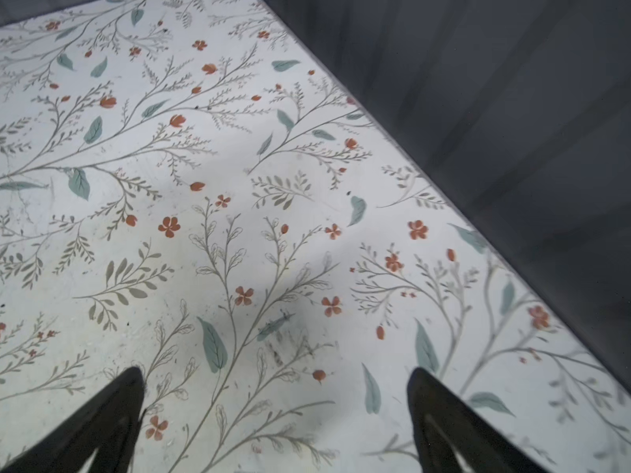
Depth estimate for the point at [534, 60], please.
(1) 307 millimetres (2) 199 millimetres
2
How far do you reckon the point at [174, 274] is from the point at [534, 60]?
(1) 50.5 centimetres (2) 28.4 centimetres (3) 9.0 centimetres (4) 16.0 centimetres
2
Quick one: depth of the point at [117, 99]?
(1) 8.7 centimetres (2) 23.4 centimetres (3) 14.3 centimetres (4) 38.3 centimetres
2
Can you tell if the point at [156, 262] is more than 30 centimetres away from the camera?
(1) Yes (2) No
2
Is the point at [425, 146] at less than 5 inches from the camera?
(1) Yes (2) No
2
